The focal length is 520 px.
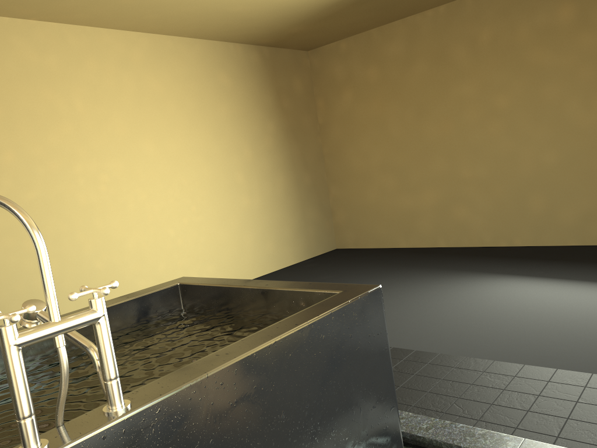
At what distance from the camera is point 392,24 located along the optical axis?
5.98 meters

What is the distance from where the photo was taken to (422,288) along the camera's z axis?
4396mm

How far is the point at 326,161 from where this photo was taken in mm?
6928

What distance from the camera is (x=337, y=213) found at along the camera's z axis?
695 centimetres

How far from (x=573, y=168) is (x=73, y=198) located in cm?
462

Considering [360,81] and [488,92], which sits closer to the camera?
[488,92]

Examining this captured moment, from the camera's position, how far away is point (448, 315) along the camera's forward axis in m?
3.60

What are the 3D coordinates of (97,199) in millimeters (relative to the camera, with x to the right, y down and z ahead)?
(-1753, -143, 4513)

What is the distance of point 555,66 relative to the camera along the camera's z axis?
16.3 ft

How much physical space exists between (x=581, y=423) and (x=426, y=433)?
630 millimetres

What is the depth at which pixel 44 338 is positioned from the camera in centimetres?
92

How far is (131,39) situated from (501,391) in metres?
4.28

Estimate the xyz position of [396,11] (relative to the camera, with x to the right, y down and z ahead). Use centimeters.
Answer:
(106, -220, 557)

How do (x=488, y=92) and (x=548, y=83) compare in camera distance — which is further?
(x=488, y=92)

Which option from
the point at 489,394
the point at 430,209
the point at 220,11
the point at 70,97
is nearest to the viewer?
the point at 489,394

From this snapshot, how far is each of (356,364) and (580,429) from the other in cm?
110

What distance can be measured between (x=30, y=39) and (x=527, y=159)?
4708 mm

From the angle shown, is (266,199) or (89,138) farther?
(266,199)

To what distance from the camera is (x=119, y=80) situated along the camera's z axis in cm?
473

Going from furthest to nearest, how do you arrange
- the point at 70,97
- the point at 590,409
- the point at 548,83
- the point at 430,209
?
the point at 430,209, the point at 548,83, the point at 70,97, the point at 590,409

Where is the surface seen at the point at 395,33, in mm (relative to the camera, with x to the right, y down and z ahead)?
(1122, -2109, 5974)

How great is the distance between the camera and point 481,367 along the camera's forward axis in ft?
8.84

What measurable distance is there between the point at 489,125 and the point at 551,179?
2.76 feet
